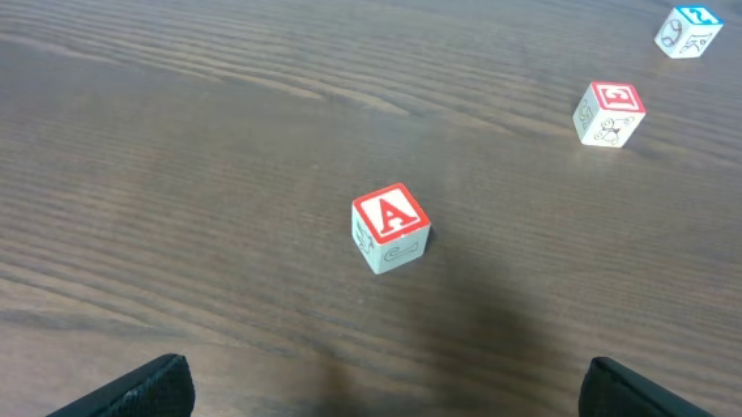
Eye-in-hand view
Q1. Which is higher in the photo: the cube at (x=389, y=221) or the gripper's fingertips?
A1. The cube at (x=389, y=221)

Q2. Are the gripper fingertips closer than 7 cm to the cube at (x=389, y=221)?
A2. No

